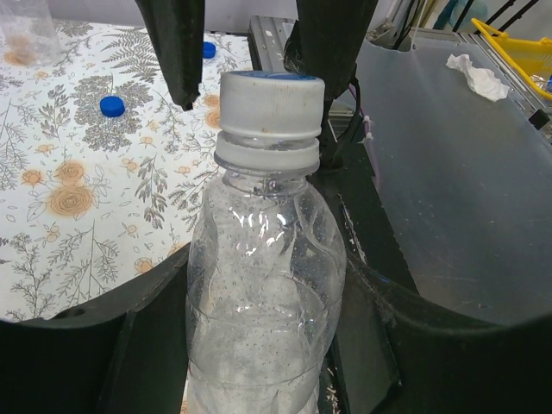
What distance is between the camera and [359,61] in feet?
2.120

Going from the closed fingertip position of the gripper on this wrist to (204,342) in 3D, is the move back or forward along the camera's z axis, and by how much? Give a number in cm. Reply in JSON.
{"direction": "back", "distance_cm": 4.3}

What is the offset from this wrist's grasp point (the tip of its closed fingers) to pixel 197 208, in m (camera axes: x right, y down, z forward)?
(-0.081, -0.020, 0.242)

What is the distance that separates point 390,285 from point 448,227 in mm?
405

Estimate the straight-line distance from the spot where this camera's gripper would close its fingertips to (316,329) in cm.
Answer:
5.0

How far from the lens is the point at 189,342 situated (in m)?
0.115

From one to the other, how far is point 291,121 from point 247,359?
0.071 metres

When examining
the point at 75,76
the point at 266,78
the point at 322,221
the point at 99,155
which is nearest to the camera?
the point at 266,78

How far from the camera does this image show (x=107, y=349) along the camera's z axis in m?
0.062

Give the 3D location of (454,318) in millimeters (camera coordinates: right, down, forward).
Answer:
(40, 23, 72)

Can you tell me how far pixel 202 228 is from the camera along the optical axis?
0.355ft

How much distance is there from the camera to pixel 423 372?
2.27 inches

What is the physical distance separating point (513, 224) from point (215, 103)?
46.0cm

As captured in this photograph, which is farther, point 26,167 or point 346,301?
point 26,167

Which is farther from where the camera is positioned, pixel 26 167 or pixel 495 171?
pixel 495 171

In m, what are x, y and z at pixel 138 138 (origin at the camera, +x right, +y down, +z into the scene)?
(-0.169, -0.093, 0.436)

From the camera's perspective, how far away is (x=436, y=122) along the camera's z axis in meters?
0.577

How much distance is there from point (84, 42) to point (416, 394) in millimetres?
640

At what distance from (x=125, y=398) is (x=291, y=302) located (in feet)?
0.160

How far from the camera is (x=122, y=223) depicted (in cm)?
36.3

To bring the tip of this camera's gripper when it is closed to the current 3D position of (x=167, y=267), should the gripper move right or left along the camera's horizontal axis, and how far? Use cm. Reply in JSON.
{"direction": "left", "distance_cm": 3.2}

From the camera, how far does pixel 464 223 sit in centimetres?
45.4

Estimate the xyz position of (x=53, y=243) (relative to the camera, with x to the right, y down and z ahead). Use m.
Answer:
(-0.216, 0.034, 0.337)

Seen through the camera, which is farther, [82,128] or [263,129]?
[82,128]

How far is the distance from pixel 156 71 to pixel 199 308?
0.505m

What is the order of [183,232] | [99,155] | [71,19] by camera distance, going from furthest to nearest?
[71,19], [99,155], [183,232]

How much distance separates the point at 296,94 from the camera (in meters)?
0.086
